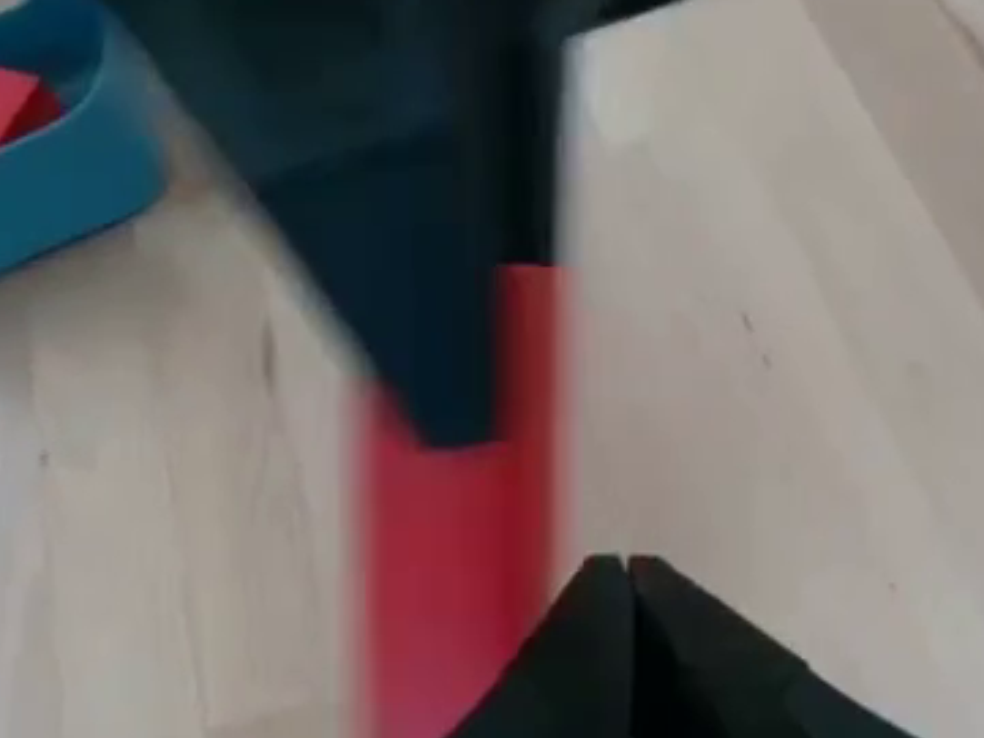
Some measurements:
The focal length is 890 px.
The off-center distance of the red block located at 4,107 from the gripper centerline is 21 centimetres to the left.
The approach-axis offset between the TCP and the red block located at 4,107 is 26 centimetres.
